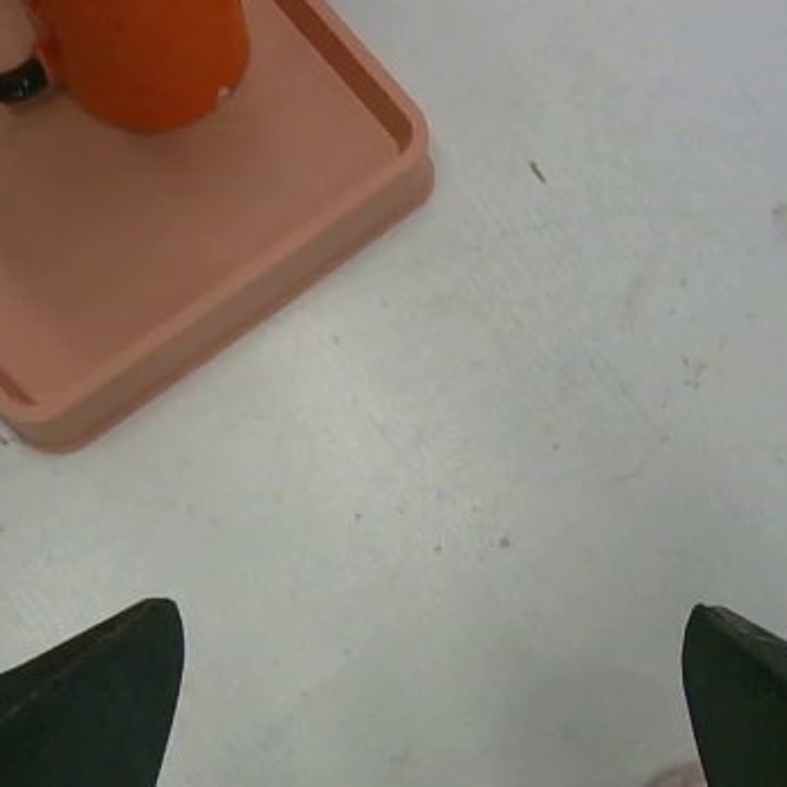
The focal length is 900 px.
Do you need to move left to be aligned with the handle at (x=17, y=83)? Yes.
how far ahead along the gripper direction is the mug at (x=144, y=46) About 291 millimetres.
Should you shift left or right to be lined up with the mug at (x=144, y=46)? Left.
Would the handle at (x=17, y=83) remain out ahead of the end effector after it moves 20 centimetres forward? Yes.
